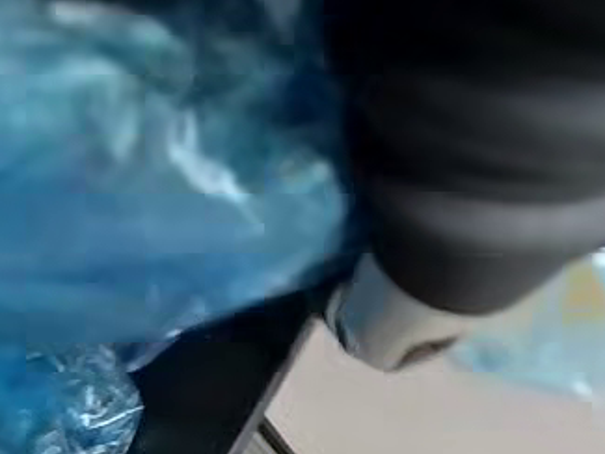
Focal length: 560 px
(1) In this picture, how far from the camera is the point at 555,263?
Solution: 0.093 m.
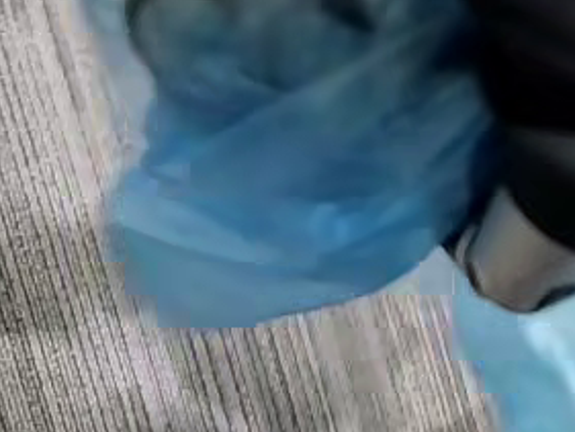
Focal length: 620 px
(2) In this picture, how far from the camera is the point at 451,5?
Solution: 0.073 m.
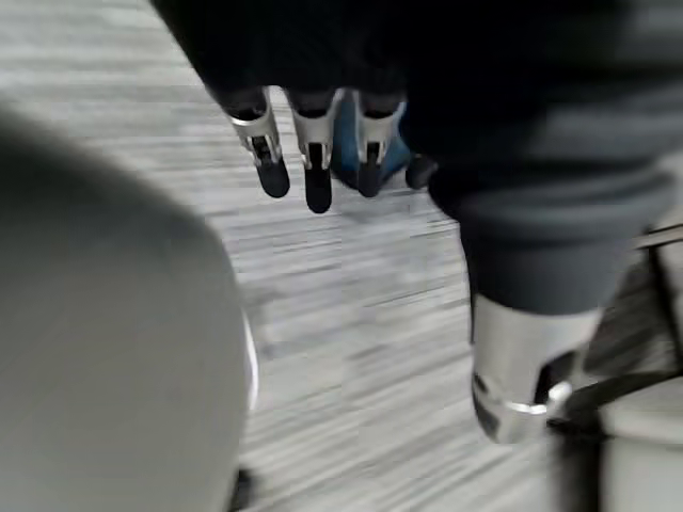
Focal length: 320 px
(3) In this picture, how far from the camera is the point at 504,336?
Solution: 0.065 m.
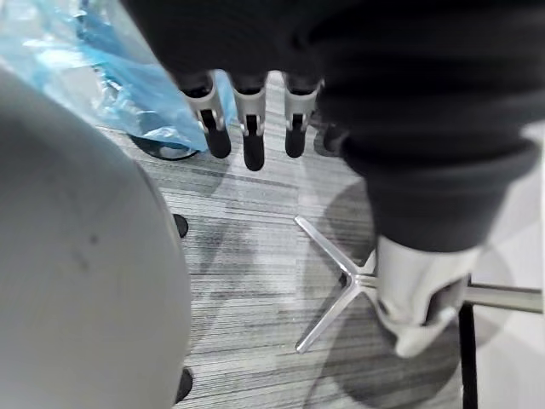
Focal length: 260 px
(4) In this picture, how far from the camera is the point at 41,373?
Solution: 0.105 m.
